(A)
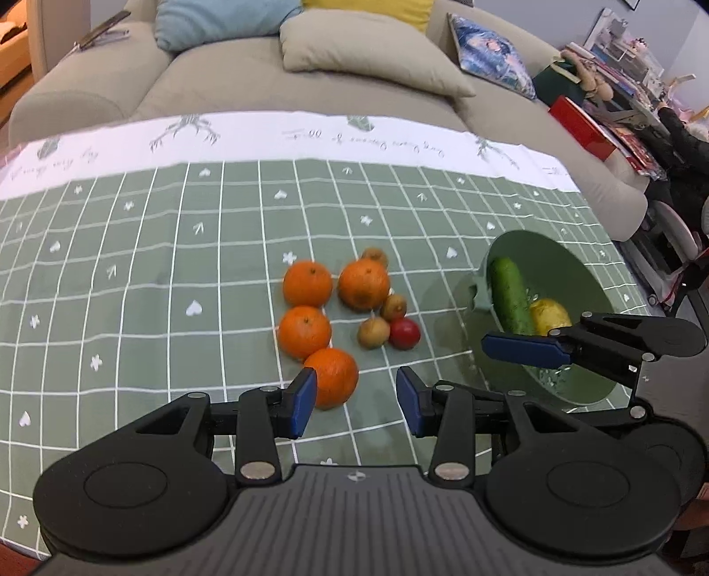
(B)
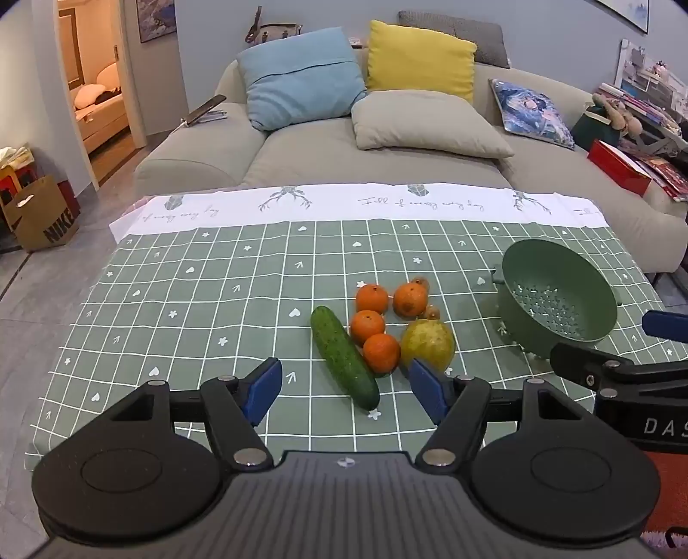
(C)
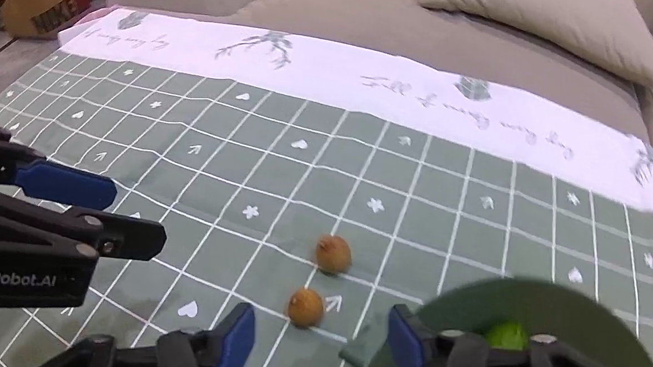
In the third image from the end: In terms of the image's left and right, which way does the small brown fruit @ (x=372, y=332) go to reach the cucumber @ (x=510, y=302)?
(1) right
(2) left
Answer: 1
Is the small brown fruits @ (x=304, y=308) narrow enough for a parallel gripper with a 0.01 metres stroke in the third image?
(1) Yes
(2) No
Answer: 2
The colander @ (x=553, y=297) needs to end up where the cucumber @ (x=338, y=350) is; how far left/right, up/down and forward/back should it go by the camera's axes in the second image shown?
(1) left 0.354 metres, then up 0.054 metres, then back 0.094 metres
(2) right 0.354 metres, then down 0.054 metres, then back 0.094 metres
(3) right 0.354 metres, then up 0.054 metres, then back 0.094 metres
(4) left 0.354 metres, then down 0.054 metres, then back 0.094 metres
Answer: 4
